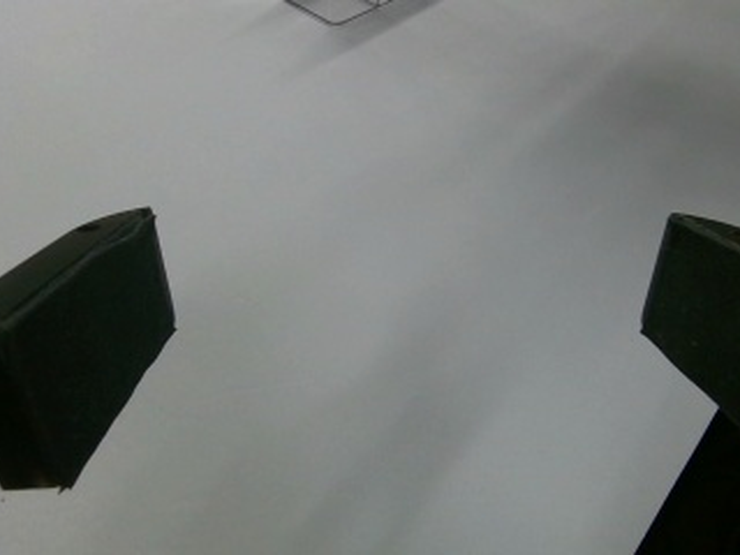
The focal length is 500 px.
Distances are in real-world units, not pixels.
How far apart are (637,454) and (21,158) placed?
1.018 ft

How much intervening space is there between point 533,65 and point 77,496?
33.9cm

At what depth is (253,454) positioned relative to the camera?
17.4 centimetres

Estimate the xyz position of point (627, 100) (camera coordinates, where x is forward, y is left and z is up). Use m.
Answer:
(0.313, -0.164, 0.112)

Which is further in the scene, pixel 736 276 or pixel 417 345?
pixel 417 345

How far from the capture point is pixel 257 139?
0.27 meters

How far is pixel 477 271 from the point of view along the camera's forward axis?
8.94 inches

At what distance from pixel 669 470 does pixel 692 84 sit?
0.893ft

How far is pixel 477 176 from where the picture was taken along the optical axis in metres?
0.26

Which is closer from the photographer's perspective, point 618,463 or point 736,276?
point 736,276

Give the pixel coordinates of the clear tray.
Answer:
(336, 8)

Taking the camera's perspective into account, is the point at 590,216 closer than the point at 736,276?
No

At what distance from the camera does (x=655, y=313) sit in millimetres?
89

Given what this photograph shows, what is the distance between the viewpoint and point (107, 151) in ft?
0.86

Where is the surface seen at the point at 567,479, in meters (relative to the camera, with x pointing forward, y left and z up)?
(0.174, -0.069, -0.071)

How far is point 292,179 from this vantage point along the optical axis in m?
0.26

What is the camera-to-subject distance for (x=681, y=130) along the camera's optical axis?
0.30 meters

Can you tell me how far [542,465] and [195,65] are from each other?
293 mm
